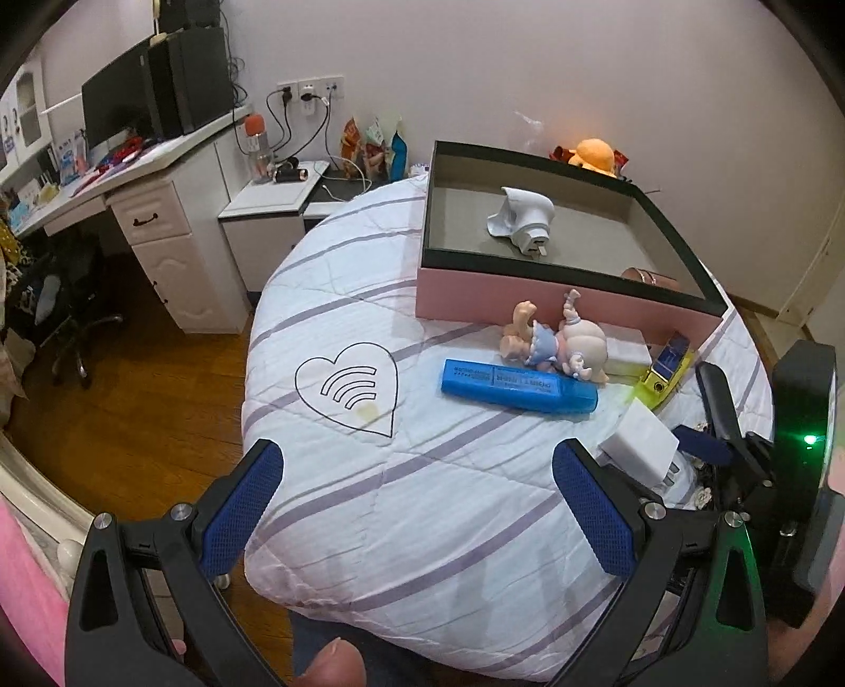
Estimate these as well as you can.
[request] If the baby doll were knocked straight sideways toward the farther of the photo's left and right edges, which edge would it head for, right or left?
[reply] left
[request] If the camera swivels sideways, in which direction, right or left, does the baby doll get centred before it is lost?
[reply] right
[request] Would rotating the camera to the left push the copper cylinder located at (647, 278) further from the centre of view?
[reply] yes
